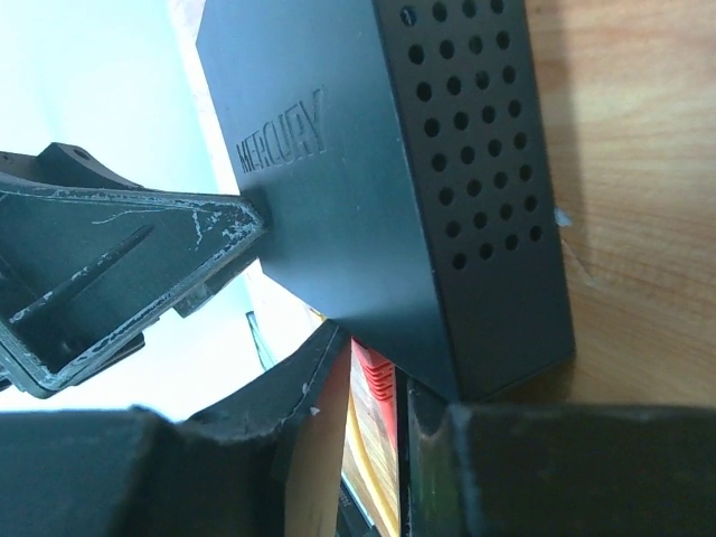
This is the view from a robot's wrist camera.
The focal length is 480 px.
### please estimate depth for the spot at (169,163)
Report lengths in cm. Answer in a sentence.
The estimated depth of the spot at (169,163) from the camera is 51.5 centimeters.

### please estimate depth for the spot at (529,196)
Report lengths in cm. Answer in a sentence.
The estimated depth of the spot at (529,196) from the camera is 7.4 centimeters.

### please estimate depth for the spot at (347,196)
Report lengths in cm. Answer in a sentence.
The estimated depth of the spot at (347,196) from the camera is 9.1 centimeters.

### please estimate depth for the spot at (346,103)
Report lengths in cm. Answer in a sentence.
The estimated depth of the spot at (346,103) from the camera is 7.9 centimeters.

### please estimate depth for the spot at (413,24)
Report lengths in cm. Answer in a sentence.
The estimated depth of the spot at (413,24) from the camera is 6.4 centimeters.

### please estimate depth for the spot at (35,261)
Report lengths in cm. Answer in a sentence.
The estimated depth of the spot at (35,261) from the camera is 16.1 centimeters.

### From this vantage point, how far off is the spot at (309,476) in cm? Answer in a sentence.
The spot at (309,476) has a depth from the camera of 7.8 centimeters.

